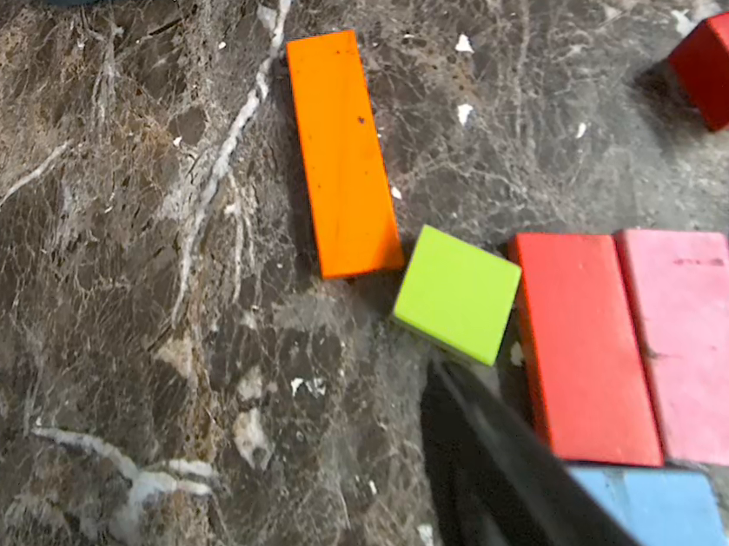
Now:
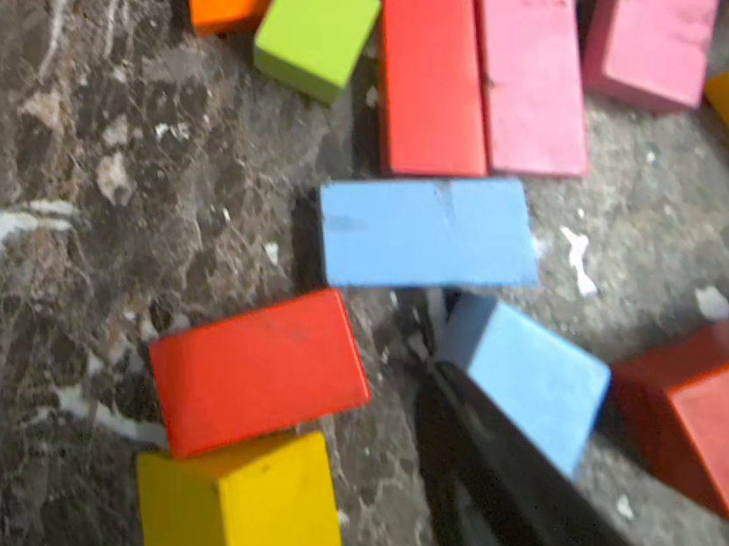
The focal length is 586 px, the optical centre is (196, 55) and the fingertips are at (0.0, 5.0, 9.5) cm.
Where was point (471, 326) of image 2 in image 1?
out of view
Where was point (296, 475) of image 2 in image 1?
out of view
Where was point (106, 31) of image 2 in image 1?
[233, 273]
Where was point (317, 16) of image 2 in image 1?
[457, 286]
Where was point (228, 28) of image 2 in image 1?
[357, 276]
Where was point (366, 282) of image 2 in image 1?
out of view
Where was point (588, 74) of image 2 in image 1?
out of view
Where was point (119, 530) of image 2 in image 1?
out of view
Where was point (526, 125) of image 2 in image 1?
[700, 406]
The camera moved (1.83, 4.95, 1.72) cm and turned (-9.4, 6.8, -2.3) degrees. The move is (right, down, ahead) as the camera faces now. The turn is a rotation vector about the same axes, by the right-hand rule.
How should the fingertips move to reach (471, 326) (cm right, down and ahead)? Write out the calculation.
Match in image 1: out of view, so can't triangulate
Depth by eye ≈ 16.2 cm
Right of the camera ≈ 7.6 cm
Down from the camera ≈ 7.0 cm
From the fingertips = (right, down, depth) - fingertips = (7.6, 7.0, 16.2) - (0.0, 5.0, 9.5) = (7.6, 2.0, 6.7) cm
If I closed now, would that point be between the fingertips? no
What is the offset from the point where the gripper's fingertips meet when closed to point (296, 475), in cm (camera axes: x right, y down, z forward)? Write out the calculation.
Match in image 1: out of view, so can't triangulate
Depth by eye ≈ 16.5 cm
Right of the camera ≈ 2.8 cm
Down from the camera ≈ 11.1 cm
From the fingertips = (right, down, depth) - fingertips = (2.8, 11.1, 16.5) - (0.0, 5.0, 9.5) = (2.8, 6.1, 7.0) cm
If I closed now, would that point be between the fingertips? no
